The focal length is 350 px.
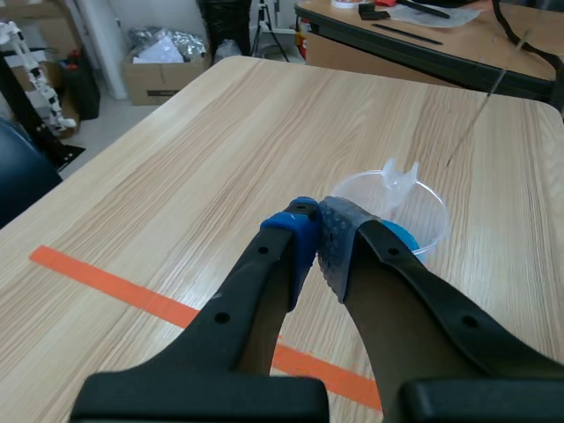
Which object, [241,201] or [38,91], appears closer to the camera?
[241,201]

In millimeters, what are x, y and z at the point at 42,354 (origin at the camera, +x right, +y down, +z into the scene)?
(-202, 114, 285)

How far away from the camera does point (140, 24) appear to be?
7.164 feet

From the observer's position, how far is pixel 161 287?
0.33 m

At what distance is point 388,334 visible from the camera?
0.07 metres

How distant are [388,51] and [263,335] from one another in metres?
0.86

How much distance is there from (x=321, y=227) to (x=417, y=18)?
94.7 centimetres

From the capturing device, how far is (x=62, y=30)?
76.93 inches

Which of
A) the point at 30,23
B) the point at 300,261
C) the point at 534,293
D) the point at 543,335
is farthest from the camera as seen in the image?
the point at 30,23

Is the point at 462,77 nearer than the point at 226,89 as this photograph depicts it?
No

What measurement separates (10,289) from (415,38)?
0.83 metres

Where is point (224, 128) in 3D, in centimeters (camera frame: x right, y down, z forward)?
(-9.2, -13.6, 52.7)

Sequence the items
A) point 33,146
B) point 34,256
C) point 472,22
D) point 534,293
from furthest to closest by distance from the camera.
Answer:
1. point 472,22
2. point 33,146
3. point 34,256
4. point 534,293

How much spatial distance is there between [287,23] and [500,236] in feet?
8.13

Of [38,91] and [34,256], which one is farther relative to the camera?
[38,91]

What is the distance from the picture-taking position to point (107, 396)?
0.04 metres

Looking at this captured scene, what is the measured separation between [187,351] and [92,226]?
0.39 m

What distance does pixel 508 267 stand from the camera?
1.108 feet

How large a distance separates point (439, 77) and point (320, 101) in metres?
0.32

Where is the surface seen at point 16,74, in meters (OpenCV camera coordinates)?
(-1.245, -0.664, 1.589)

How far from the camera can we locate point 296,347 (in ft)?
0.94

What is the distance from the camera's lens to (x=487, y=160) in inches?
17.95

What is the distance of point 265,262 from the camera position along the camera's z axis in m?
0.07
